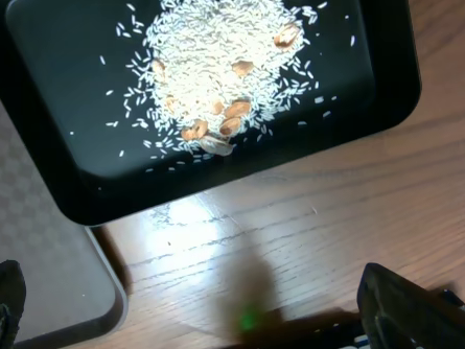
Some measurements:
black tray visible?

yes

